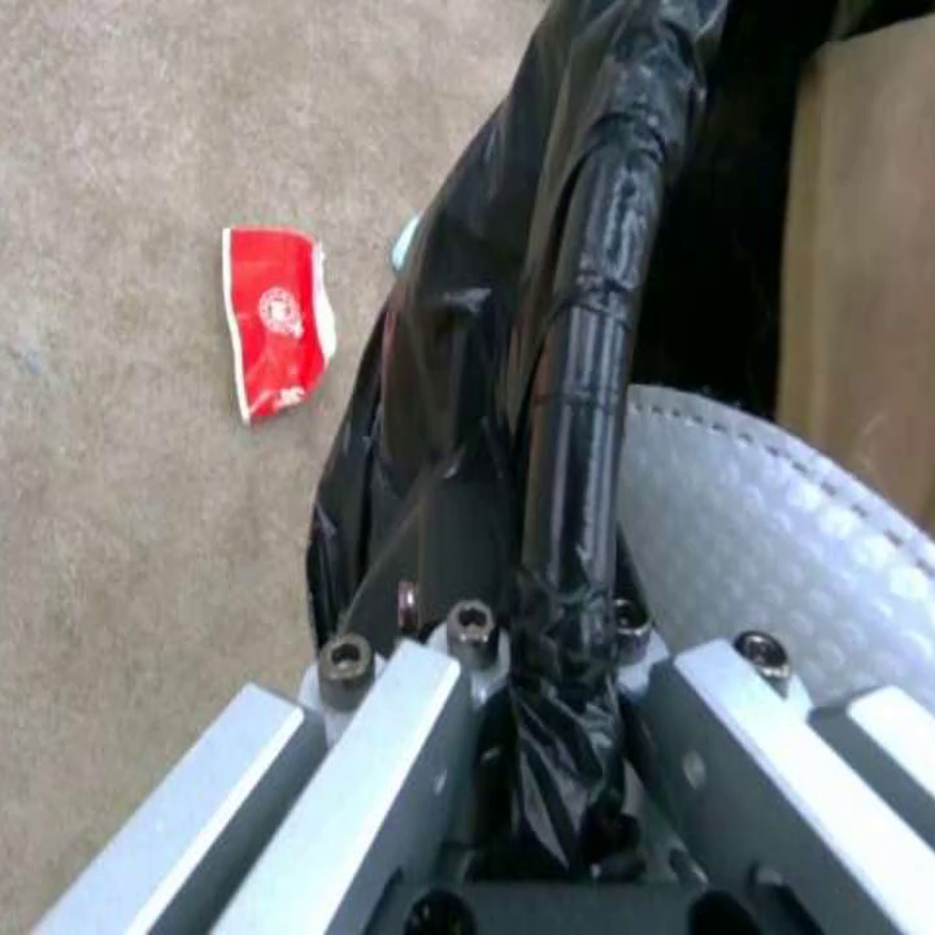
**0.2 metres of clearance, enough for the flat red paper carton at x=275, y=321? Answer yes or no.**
Yes.

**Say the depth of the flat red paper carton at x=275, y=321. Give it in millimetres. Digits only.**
634

